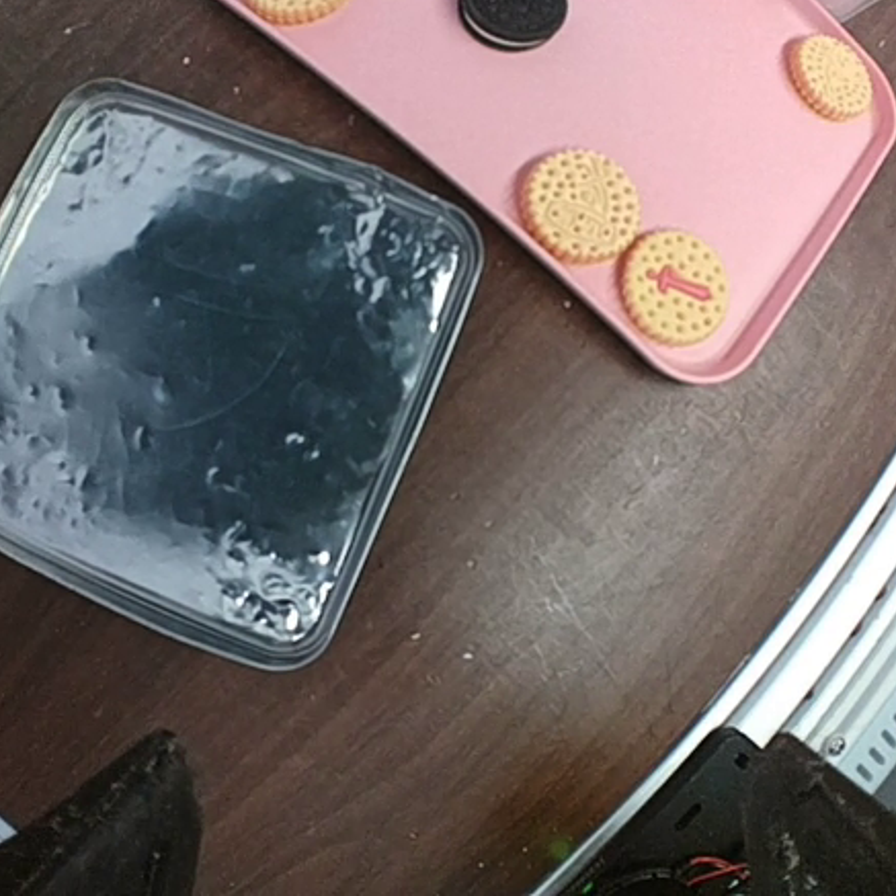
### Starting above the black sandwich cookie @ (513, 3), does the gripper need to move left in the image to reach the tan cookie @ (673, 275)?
no

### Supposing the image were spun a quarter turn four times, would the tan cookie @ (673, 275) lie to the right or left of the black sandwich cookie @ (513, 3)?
right

